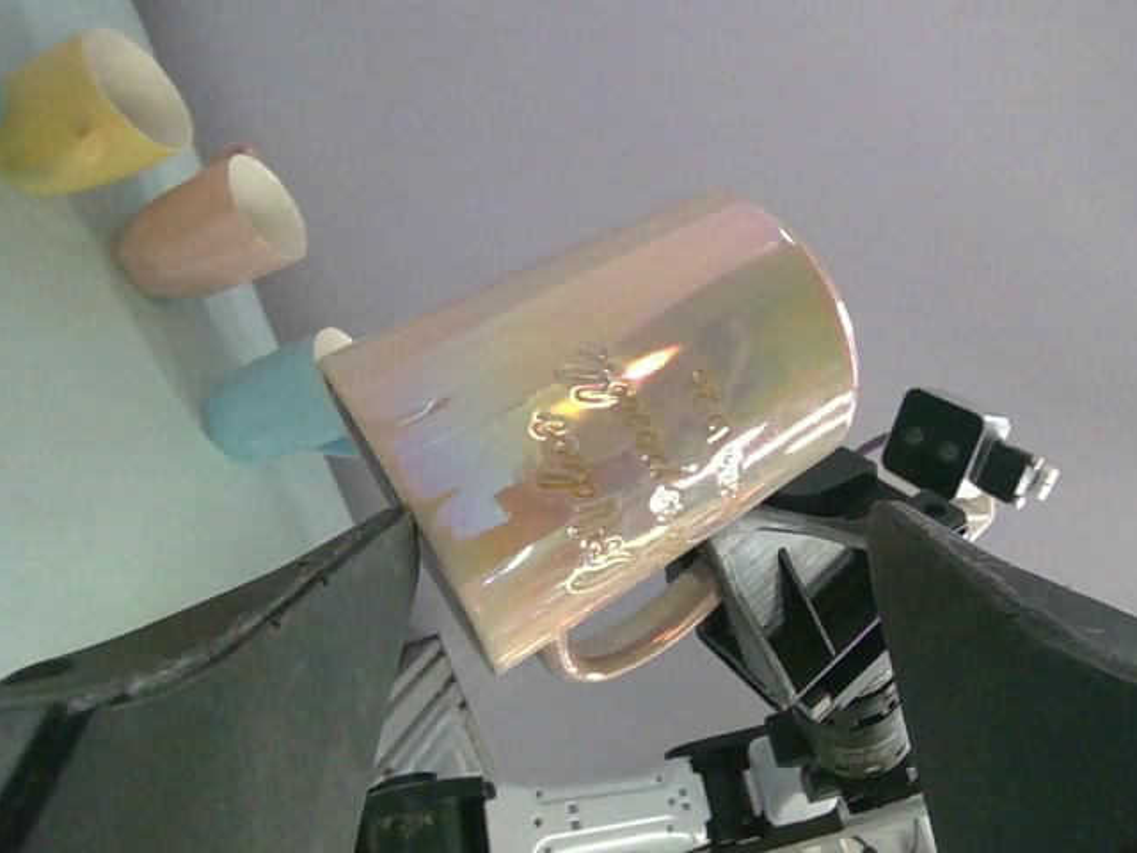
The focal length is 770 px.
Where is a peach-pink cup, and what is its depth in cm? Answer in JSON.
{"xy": [208, 224], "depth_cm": 53.2}
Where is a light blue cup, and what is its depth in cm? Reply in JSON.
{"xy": [272, 416], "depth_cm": 56.6}
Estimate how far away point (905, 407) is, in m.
0.344
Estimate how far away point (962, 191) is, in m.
0.686
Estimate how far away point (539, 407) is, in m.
0.149
